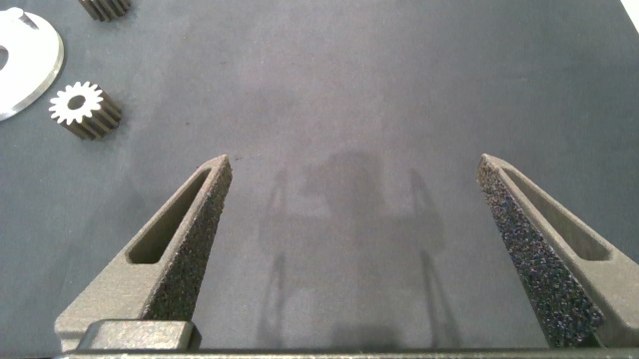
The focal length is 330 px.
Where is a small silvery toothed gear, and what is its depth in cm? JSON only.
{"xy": [85, 110], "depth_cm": 25.5}
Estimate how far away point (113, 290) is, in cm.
6.9
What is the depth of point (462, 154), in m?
0.253
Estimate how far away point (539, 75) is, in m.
0.281
